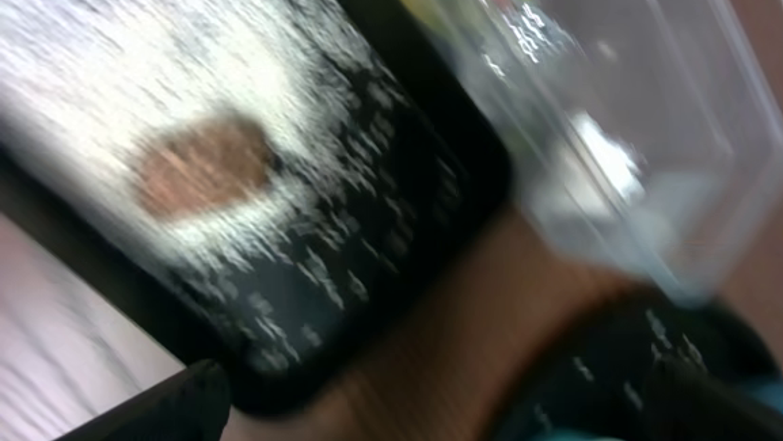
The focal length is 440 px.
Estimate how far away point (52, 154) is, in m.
0.197
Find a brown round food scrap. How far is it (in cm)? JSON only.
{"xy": [206, 162], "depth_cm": 22.1}
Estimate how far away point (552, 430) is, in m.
0.312
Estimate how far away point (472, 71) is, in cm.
28.0
